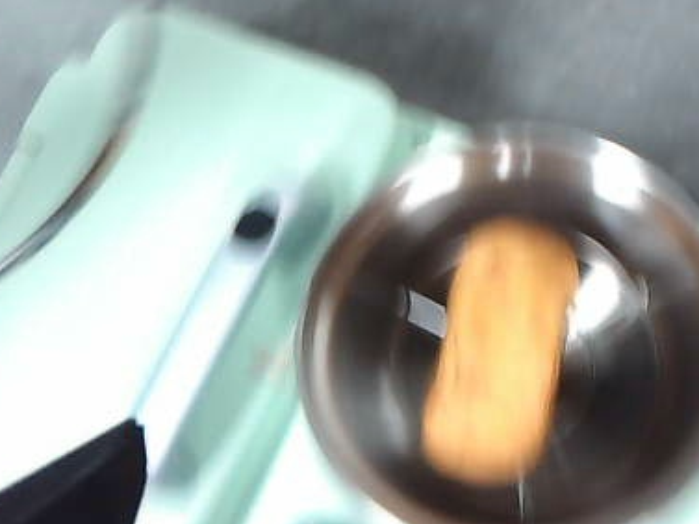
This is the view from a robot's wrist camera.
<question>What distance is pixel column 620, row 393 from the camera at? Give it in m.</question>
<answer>It's 0.320 m away.</answer>
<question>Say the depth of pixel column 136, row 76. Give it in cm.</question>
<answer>40.6 cm from the camera.</answer>
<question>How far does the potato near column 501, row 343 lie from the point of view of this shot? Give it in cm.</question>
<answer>29.0 cm.</answer>
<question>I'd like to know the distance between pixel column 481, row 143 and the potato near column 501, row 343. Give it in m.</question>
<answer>It's about 0.073 m.</answer>
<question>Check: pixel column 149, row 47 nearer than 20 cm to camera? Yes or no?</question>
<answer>no</answer>
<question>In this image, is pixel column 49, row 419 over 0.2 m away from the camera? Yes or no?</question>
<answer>yes</answer>
